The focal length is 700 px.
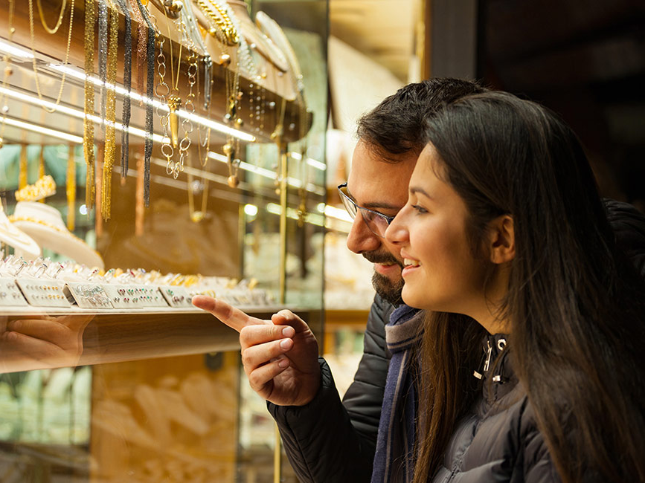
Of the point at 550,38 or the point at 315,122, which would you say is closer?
the point at 315,122

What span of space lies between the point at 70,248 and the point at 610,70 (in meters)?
2.29

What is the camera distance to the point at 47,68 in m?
0.88

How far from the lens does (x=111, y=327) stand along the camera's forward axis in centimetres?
99

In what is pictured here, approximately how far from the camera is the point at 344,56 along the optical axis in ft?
7.48

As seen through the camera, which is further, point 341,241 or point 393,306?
point 341,241

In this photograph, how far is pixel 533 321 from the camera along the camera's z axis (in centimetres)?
76

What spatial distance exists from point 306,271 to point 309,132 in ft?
1.10

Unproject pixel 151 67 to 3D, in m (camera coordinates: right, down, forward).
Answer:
(-0.24, -0.24, 0.97)

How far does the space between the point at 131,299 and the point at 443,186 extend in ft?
1.68

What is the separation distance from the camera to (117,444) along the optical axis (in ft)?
4.02

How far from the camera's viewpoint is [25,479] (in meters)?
1.06

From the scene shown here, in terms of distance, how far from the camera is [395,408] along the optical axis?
112cm

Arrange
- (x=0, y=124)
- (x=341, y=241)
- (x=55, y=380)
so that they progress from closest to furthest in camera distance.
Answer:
1. (x=0, y=124)
2. (x=55, y=380)
3. (x=341, y=241)

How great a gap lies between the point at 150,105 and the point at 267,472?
3.10 ft

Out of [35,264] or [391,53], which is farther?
[391,53]

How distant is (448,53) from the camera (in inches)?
96.5

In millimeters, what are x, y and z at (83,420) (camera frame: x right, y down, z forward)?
(-431, 323, 1252)

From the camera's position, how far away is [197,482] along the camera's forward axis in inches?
56.0

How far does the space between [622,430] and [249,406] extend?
1097mm

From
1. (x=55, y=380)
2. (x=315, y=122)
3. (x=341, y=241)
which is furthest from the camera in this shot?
(x=341, y=241)

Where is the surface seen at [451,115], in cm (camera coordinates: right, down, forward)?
(15, -15, 83)

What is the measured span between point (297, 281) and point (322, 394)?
23.7 inches
